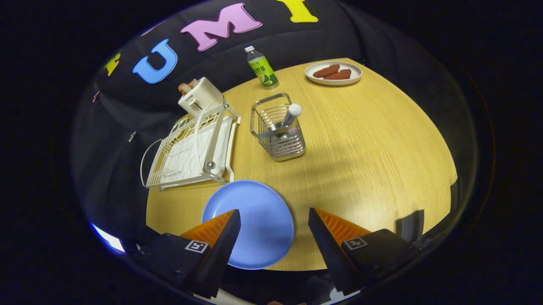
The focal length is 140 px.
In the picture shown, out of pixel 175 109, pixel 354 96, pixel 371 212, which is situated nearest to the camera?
pixel 371 212

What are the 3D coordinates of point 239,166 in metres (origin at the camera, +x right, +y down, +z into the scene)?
(-0.081, 0.022, 0.307)

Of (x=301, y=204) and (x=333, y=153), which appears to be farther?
(x=333, y=153)

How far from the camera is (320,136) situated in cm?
26.1

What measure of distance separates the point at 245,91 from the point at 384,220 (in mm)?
636

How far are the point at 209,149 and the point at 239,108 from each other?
0.277 m

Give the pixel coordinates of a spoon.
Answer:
[290, 117]

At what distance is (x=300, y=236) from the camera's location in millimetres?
183

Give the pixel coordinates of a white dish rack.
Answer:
(193, 148)

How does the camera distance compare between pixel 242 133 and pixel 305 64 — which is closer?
pixel 242 133

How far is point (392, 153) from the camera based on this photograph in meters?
0.182

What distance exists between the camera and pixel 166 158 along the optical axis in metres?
0.491

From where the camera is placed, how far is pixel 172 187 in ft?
1.255

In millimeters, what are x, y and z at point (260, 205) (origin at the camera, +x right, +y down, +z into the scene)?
(-26, 94, 228)

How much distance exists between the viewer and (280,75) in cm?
48.6

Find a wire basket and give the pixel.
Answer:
(280,134)

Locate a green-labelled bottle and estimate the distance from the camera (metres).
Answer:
(262,68), 0.355 metres

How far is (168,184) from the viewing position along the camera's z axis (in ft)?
1.025

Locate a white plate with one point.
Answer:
(334, 73)

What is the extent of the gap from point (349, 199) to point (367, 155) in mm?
94

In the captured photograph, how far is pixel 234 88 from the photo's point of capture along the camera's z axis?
59.3 cm

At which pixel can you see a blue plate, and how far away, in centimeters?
[254,222], 21.8 centimeters

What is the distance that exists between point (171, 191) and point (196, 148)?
1.051 ft
